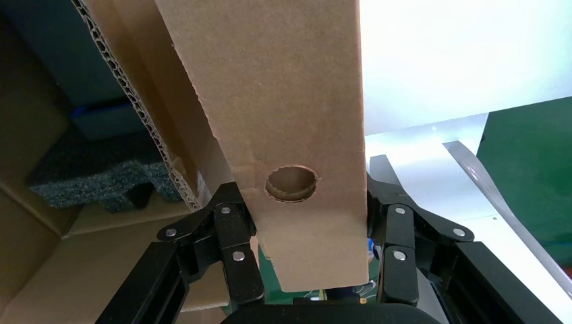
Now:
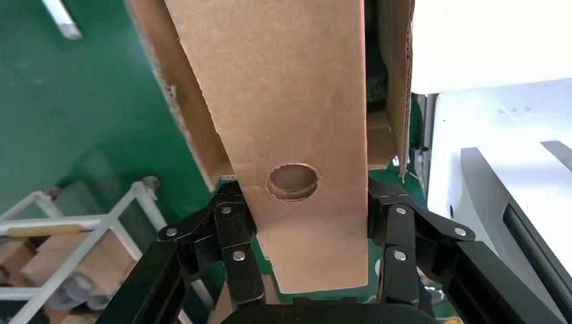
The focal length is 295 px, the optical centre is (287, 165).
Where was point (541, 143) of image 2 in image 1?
[444, 144]
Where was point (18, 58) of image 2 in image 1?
out of view
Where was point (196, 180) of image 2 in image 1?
hidden
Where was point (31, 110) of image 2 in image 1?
out of view
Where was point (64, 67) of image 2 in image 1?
out of view
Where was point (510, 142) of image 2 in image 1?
[415, 148]
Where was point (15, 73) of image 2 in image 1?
out of view
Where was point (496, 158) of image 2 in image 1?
[402, 168]
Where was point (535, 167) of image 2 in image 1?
[437, 178]
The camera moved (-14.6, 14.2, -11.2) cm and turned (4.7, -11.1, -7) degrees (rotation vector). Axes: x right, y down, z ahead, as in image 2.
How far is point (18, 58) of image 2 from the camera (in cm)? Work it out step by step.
Match in image 1: out of view, so can't triangulate
Depth by eye ≈ 128.4 cm
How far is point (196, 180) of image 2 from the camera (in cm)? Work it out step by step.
Match in image 1: hidden, so can't triangulate
Depth by eye ≈ 158.1 cm
